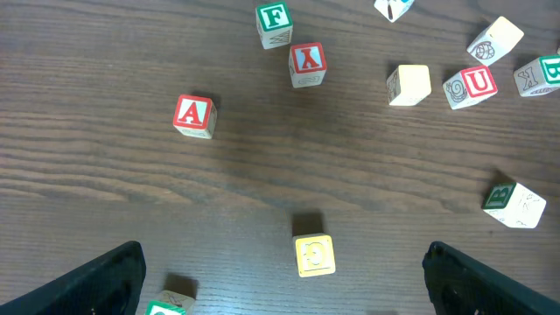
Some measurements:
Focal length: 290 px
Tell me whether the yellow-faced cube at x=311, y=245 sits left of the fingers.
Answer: no
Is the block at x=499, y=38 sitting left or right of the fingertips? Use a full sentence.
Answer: With the gripper as reference, the block at x=499, y=38 sits to the right.
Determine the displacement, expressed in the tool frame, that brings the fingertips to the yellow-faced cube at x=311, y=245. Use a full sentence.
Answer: In the end effector's own frame, reaching the yellow-faced cube at x=311, y=245 takes a move of 25 millimeters right, 95 millimeters down and 107 millimeters forward.
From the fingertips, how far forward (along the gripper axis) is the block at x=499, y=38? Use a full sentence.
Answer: The forward offset of the block at x=499, y=38 from the gripper's fingertips along the gripper's axis is 235 millimeters.
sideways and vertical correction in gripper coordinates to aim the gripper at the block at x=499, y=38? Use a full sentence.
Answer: The alignment correction needed for the block at x=499, y=38 in the tool frame is 218 millimeters right and 55 millimeters up.
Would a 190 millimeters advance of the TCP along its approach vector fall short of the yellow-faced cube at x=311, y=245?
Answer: no
